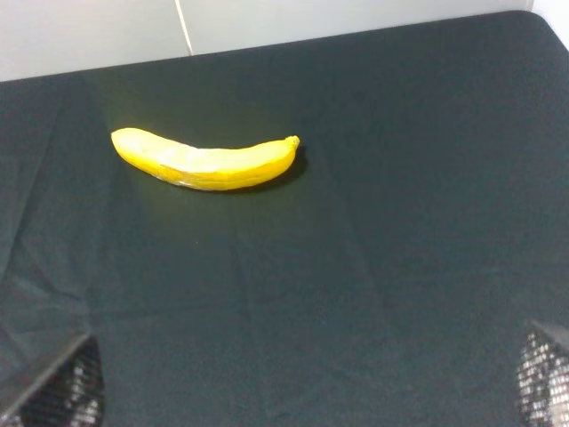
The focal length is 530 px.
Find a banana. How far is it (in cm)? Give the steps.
Position in the image: (205, 162)
Opposite edges: (121, 156), (290, 165)
Apparent size = sqrt((290 - 121)^2 + (165 - 156)^2) = 169 px
Physical size: about 17.2 cm
Distance from the camera = focal length * physical size / apparent size = 530 * 17.2 / 169 = 53.9 cm
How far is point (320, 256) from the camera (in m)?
0.449
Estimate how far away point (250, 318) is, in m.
0.419
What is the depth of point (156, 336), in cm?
41.7
